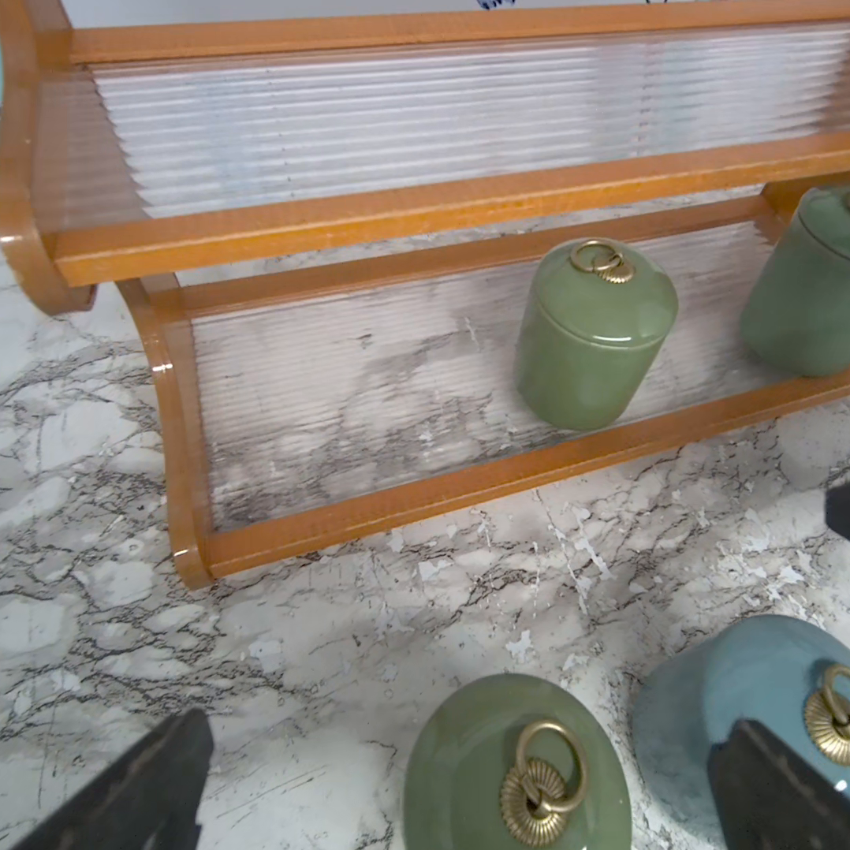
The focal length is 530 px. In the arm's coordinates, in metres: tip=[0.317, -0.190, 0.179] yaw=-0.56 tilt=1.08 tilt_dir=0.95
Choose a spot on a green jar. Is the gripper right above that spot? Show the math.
Green jar: pixel (517, 784)
Where the gripper would land: (423, 780)
Offset right in the image ≈ 0.028 m
Offset up in the image ≈ -0.001 m
Image right, in the arm's axes = (cos(yaw), sin(yaw)) = (cos(-0.56), sin(-0.56)) = (0.847, -0.531)
Image up, in the arm's axes = (-sin(yaw), cos(yaw)) = (0.531, 0.847)
Move = offset right × image right + offset up × image up = 0.028 × (0.847, -0.531) + (-0.001) × (0.531, 0.847) = (0.023, -0.016) m
Target = tip + move = (0.317, -0.190) + (0.023, -0.016) = (0.340, -0.206) m
Length of the move = √(0.023² + (-0.016)²) = 0.028 m
Lined up (within 0.02 m)? 0.028 ≥ 0.02, so no
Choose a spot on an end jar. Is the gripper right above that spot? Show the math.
End jar: pixel (836, 282)
Where the gripper would land: (423, 780)
Offset right in the image ≈ 0.224 m
Offset up in the image ≈ 0.227 m
Image right, in the arm's axes = (cos(yaw), sin(yaw)) = (cos(-0.56), sin(-0.56)) = (0.847, -0.531)
Image up, in the arm's axes = (-sin(yaw), cos(yaw)) = (0.531, 0.847)
Move = offset right × image right + offset up × image up = 0.224 × (0.847, -0.531) + 0.227 × (0.531, 0.847) = (0.310, 0.073) m
Target = tip + move = (0.317, -0.190) + (0.310, 0.073) = (0.627, -0.117) m
Length of the move = √(0.310² + 0.073²) = 0.318 m
Lined up (within 0.02 m)? 0.318 ≥ 0.02, so no
